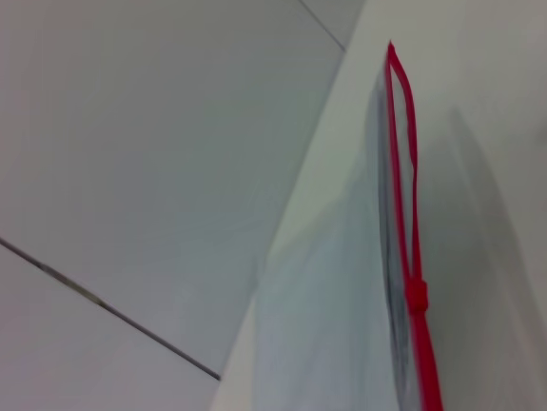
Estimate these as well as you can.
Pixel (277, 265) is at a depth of five hundred forty-six millimetres.
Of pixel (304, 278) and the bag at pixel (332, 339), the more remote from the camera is pixel (304, 278).
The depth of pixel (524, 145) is three hundred eighty-nine millimetres.
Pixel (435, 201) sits four hundred twenty-six millimetres from the camera.
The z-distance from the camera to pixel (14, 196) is four hundred four millimetres.
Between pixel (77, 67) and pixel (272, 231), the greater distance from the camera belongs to pixel (272, 231).
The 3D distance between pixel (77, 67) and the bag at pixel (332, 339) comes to two hundred eighty-four millimetres.
